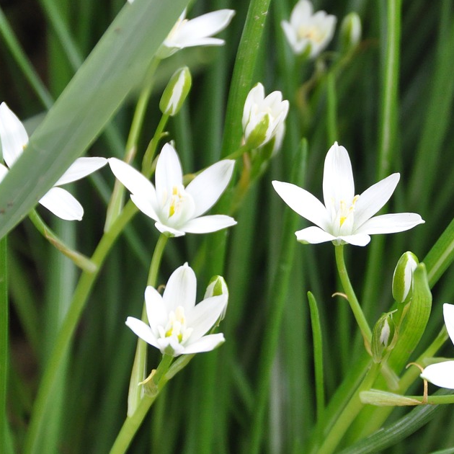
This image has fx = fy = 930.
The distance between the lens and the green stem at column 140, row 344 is 22 centimeters.
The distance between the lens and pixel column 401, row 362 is 21 centimeters.
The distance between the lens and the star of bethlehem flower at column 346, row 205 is 22 centimeters.
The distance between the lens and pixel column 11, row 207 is 18 centimeters.
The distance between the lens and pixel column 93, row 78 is 18 centimeters.
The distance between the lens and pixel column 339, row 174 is 22 centimeters.
